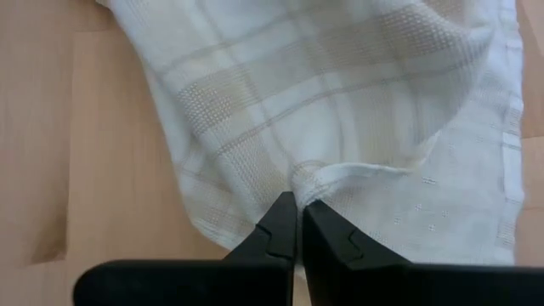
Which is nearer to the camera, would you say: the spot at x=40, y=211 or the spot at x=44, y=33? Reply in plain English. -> The spot at x=40, y=211.
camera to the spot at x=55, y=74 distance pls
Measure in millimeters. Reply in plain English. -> The spot at x=55, y=74 sits about 164 mm away.
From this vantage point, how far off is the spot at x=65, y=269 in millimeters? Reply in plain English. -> Approximately 141 mm.
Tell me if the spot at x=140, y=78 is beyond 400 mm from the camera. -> Nope.
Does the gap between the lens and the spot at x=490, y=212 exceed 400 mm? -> Nope.
